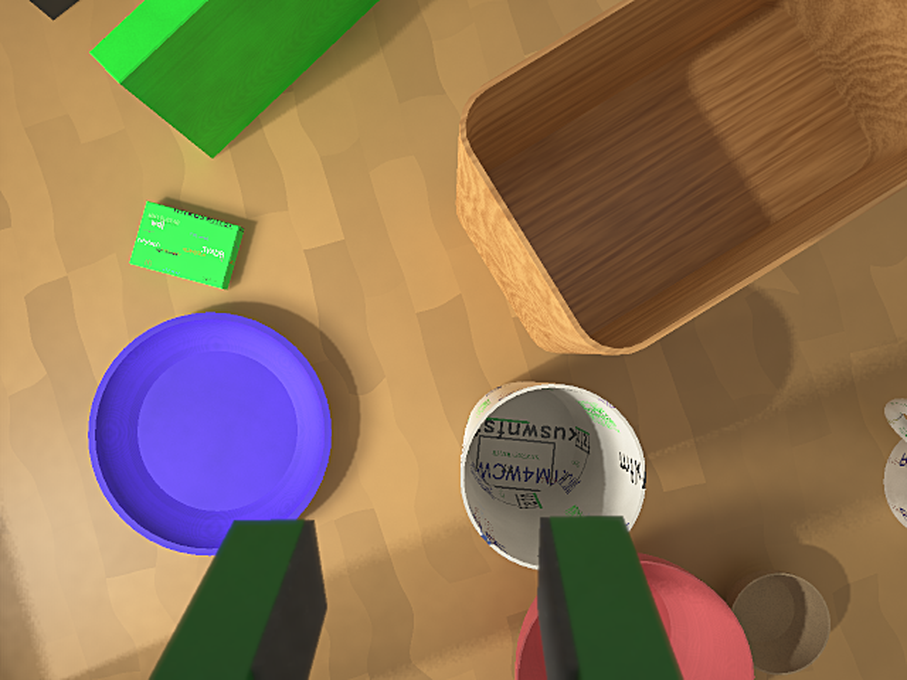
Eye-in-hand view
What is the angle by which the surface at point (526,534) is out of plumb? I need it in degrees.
2°
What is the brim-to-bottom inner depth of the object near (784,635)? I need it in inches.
1.0 inches
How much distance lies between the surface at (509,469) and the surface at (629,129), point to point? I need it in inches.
10.4 inches
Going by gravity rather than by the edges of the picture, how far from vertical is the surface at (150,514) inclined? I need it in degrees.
58°
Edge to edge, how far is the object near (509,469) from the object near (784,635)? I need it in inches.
5.3 inches
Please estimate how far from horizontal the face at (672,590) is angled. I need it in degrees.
54°
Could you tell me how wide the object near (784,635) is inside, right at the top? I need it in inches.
2.6 inches
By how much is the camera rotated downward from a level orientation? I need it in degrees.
89°
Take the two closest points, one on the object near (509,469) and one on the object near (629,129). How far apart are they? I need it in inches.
0.8 inches
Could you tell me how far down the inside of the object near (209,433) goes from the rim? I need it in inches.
0.5 inches
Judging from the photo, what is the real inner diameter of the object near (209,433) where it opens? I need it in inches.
6.3 inches
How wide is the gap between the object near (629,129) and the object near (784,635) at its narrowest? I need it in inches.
7.7 inches
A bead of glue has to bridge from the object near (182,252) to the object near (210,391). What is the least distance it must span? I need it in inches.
0.8 inches
